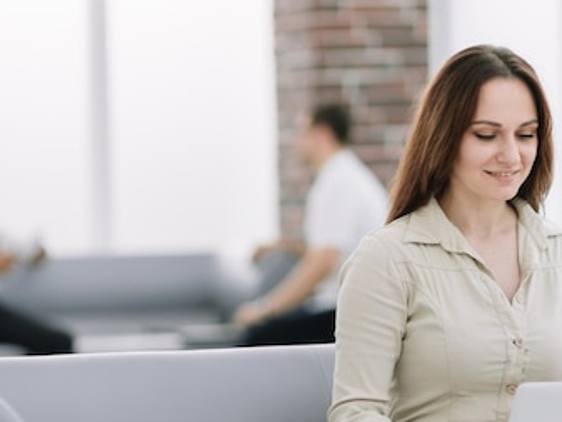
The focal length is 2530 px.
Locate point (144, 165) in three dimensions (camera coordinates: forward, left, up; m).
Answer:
(13.27, 0.72, 0.24)

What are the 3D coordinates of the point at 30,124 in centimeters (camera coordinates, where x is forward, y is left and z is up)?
(1303, 129, 45)

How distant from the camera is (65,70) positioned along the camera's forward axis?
13083 mm

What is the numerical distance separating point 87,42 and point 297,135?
3.92 ft

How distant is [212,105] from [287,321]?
142 inches

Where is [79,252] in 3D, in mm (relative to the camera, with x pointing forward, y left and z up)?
(12466, 993, -205)

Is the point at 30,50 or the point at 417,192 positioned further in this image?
the point at 30,50

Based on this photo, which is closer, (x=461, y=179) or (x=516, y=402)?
(x=516, y=402)

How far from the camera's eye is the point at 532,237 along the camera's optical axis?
4861 mm

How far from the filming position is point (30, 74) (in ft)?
42.7

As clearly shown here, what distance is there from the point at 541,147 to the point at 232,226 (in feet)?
28.5

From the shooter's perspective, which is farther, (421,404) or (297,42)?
(297,42)

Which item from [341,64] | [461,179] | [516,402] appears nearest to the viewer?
[516,402]

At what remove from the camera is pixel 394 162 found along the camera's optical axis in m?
13.0

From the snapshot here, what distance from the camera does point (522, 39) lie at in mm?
12503

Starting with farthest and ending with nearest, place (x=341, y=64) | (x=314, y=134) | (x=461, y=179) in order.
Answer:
(x=341, y=64), (x=314, y=134), (x=461, y=179)

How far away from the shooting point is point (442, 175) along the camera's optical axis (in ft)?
15.6

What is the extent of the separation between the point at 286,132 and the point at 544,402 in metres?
9.24

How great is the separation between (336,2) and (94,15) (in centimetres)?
127

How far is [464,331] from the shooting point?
464 centimetres

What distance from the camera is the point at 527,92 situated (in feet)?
15.5

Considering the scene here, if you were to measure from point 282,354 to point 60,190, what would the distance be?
7.97 m

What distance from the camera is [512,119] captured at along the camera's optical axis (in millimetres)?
4686
